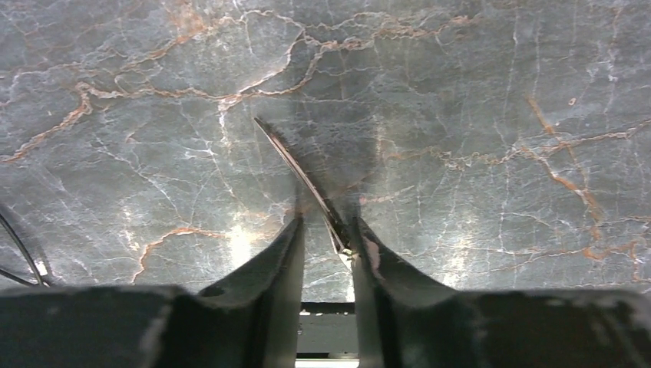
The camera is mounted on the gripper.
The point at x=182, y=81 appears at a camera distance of 115 millimetres.
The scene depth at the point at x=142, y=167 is 132 millimetres.
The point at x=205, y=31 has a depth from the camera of 106 millimetres.
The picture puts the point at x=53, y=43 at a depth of 107 millimetres.
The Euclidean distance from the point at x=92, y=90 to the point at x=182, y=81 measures 32 millimetres.
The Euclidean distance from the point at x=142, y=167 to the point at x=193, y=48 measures 54 millimetres.
